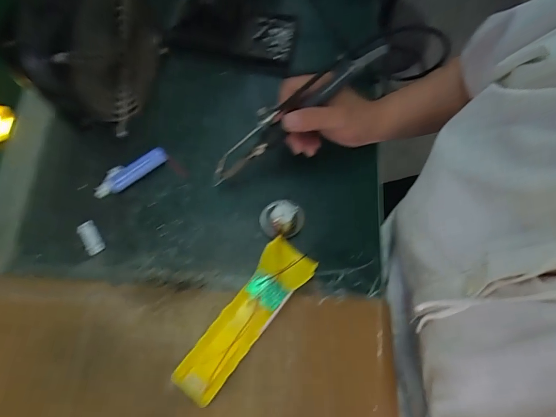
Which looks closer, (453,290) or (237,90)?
(453,290)

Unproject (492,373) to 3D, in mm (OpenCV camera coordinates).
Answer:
(139, 107, 227)

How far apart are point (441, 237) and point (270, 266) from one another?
155 mm

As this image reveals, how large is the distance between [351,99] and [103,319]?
327 millimetres

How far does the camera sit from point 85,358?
0.329 meters

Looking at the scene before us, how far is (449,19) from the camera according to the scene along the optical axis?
1.142 metres

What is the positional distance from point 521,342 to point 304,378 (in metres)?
0.186

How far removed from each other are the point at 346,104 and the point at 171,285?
0.253 metres

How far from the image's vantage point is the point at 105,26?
31.5cm

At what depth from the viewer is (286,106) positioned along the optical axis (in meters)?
0.343

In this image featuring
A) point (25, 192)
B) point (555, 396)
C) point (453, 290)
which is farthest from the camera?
point (25, 192)

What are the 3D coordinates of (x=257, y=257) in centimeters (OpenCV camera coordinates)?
(-2.2, 5.2, 36.9)

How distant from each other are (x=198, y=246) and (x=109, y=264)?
0.092 metres

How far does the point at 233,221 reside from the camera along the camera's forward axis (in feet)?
1.266

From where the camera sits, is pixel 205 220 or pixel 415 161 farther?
pixel 415 161

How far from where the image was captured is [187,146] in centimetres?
41.2

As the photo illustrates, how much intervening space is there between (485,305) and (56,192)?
0.411 metres

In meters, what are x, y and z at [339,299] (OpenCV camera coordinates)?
(0.062, 0.093, 0.353)

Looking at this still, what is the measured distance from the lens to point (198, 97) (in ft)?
1.407

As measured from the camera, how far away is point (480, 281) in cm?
23.6

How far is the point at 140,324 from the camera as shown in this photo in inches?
13.46

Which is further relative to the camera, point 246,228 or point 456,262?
point 246,228

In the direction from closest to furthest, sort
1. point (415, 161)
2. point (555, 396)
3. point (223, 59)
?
point (555, 396) → point (223, 59) → point (415, 161)
